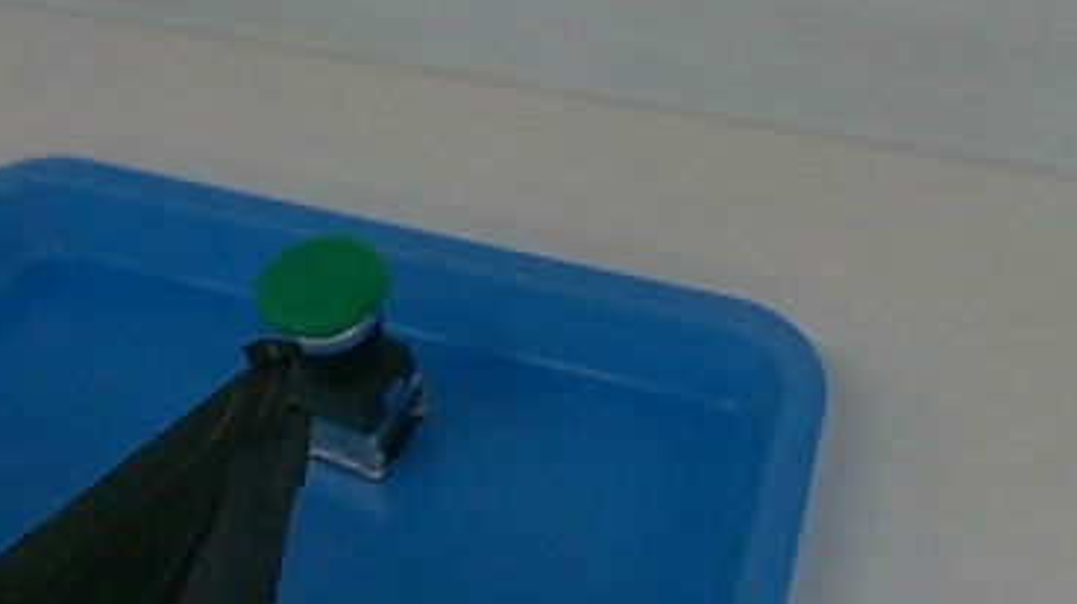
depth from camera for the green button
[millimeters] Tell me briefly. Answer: 343 mm or so.
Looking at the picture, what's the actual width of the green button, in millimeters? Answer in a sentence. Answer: It's about 38 mm across.
